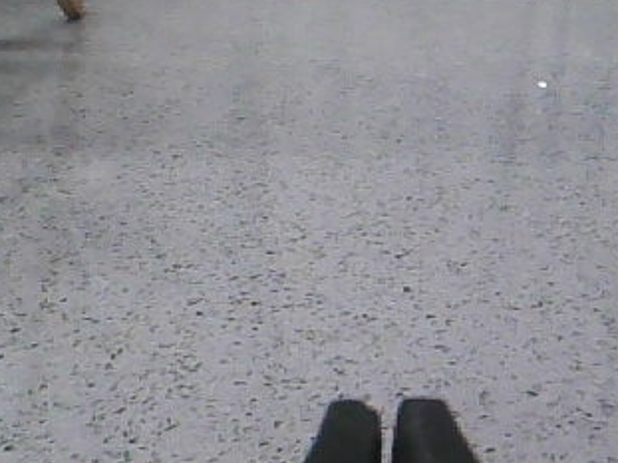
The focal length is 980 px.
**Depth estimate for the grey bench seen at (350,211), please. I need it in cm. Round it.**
approx. 37cm

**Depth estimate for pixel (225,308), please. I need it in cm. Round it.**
approx. 31cm

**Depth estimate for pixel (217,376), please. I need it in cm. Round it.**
approx. 28cm

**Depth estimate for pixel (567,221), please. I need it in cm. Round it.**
approx. 36cm

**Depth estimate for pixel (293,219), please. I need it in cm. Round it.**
approx. 37cm

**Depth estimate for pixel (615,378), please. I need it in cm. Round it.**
approx. 27cm

